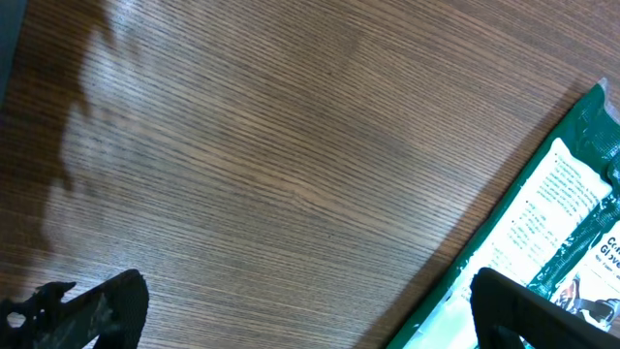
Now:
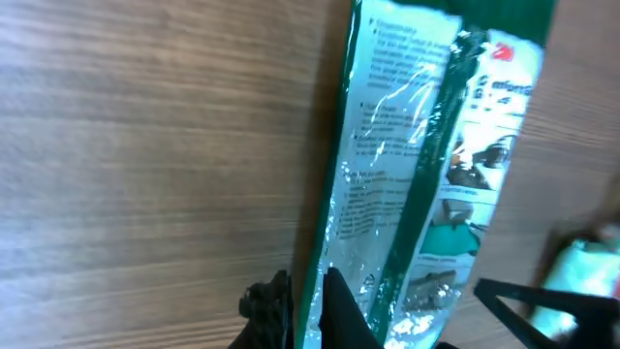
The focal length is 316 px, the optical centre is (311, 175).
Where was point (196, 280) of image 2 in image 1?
out of view
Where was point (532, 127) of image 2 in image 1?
out of view
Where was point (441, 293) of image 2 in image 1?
out of view
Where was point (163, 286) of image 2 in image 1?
out of view
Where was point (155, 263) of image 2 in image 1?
out of view
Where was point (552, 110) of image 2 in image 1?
out of view
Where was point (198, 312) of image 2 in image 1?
out of view
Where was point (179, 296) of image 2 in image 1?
out of view
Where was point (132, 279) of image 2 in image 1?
out of view
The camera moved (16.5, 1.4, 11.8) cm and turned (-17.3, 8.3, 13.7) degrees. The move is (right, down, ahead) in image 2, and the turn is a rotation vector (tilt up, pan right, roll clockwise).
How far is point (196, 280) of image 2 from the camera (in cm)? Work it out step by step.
In image 1: out of view, so can't triangulate
Depth by eye ≈ 15.8 cm
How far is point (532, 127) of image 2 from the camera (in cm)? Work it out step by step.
In image 1: out of view, so can't triangulate
Depth by eye ≈ 21.7 cm
